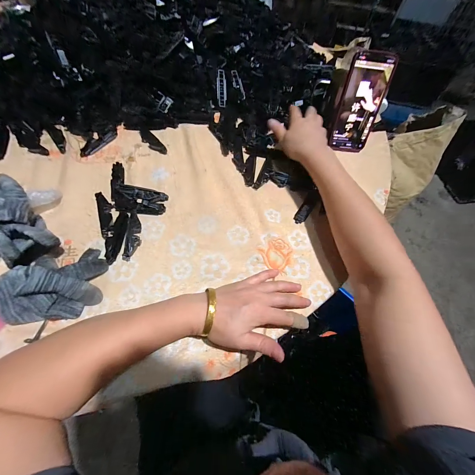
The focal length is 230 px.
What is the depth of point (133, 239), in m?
0.333
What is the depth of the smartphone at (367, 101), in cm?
42.9
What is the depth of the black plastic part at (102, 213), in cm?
35.7
